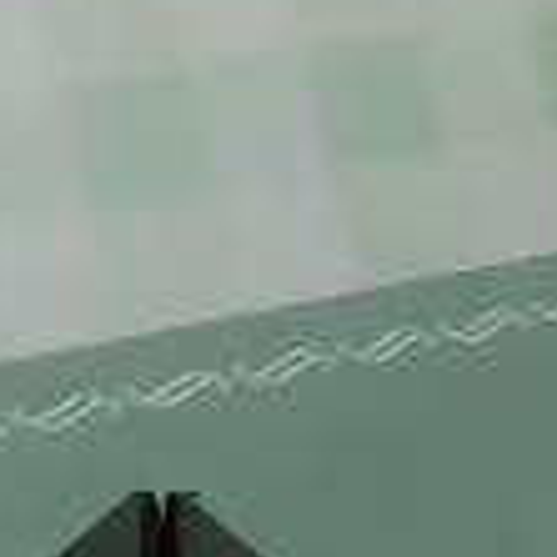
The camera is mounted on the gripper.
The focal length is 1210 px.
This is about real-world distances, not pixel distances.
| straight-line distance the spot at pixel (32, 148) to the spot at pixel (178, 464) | 10.3 centimetres. |
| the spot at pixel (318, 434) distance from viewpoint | 37.6 centimetres. |
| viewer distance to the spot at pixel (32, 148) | 34.8 centimetres. |
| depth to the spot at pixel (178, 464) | 36.1 centimetres. |
